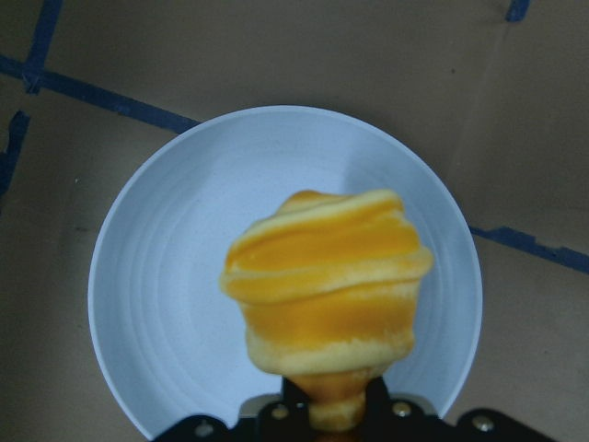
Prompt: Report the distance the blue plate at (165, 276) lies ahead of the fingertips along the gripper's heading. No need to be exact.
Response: Looks like 8 centimeters.

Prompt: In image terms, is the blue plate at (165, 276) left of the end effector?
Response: Yes

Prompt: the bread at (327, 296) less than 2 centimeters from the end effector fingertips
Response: No

